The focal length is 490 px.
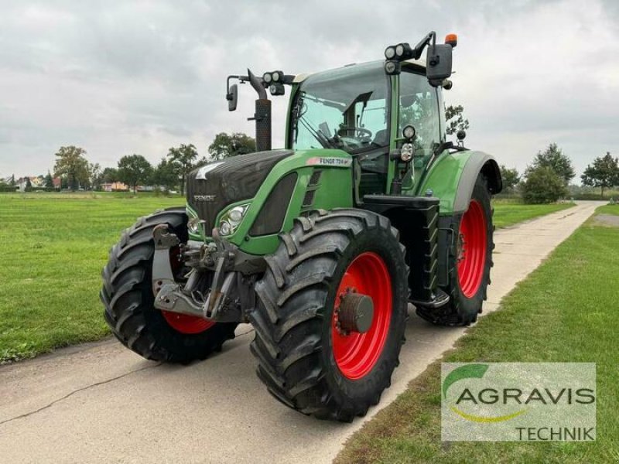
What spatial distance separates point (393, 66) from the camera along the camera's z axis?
4.32m

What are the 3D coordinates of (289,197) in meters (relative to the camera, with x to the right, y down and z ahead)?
(-0.14, -0.25, 3.53)

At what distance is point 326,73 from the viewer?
4.94m

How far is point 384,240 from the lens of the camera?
3.46 meters

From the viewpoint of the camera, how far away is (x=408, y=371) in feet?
13.4

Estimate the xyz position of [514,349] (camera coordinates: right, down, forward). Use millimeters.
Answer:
(1878, 1076, 4473)

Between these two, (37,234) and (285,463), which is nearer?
(285,463)

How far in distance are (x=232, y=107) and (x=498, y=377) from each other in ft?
11.5

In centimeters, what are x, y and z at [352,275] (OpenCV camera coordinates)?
(31, 32, 357)

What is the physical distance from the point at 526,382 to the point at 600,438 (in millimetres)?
837

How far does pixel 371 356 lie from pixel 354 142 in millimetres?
1988

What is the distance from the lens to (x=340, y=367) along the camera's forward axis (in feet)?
11.1

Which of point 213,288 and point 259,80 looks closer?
point 213,288

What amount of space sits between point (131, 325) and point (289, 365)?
1.66m

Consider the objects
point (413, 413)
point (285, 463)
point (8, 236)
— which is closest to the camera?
point (285, 463)

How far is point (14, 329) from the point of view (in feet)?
16.6

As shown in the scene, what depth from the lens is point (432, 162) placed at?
522 centimetres

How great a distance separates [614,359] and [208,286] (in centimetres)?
343

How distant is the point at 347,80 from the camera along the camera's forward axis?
184 inches

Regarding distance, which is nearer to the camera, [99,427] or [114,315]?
[99,427]

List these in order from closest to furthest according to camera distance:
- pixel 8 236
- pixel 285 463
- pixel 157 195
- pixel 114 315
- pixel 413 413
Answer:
pixel 285 463
pixel 413 413
pixel 114 315
pixel 8 236
pixel 157 195

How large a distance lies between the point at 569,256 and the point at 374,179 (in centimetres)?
783

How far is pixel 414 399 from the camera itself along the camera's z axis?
3.51 m
